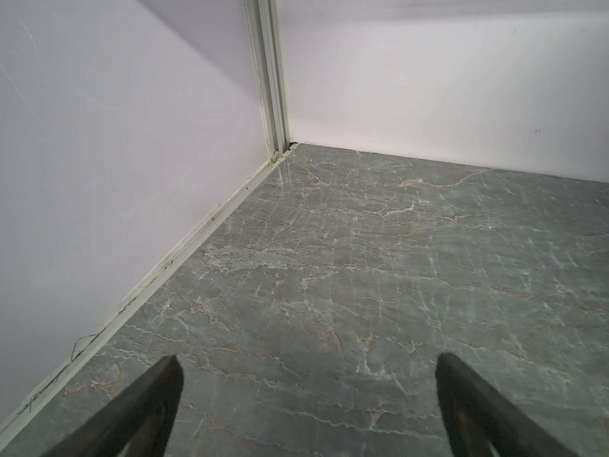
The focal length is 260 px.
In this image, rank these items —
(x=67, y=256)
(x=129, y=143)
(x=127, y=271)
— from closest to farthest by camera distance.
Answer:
(x=67, y=256), (x=129, y=143), (x=127, y=271)

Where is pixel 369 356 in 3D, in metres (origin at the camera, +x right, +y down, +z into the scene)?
(0.049, 0.090, 0.196)

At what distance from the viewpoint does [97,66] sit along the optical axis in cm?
23.0

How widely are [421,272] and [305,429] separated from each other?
15.9 centimetres

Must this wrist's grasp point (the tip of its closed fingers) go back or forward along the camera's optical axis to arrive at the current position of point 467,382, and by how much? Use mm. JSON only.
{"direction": "back", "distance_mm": 18}

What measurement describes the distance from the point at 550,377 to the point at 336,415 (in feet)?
0.484

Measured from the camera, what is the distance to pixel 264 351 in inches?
8.04

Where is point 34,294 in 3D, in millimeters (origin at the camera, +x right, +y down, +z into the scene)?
(-231, 53, 219)

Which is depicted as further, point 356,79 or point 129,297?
point 356,79

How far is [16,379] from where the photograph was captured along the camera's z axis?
0.718ft

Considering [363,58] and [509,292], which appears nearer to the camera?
[509,292]

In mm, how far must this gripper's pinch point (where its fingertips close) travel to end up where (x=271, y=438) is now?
104

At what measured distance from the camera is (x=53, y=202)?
0.220m

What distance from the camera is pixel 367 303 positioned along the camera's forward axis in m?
0.227

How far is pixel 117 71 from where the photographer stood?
0.806 ft

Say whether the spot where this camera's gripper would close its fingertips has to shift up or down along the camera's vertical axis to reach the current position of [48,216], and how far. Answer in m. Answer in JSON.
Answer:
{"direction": "up", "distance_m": 0.060}

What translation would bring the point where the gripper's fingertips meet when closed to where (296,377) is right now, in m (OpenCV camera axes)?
(-0.004, 0.052, 0.094)

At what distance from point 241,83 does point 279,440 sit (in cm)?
42.2

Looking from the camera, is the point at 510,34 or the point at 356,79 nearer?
the point at 510,34

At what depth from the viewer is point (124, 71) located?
0.251 meters

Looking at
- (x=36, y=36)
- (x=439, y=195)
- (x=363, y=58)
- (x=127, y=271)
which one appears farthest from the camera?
(x=363, y=58)

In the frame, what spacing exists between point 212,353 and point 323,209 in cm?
19.4

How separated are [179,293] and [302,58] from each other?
0.381 metres

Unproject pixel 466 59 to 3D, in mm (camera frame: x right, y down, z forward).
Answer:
(215, -210, 338)

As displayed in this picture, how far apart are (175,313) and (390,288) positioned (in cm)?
19.7

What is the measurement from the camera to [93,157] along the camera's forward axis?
0.789 feet

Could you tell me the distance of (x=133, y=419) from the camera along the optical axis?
7.4 centimetres
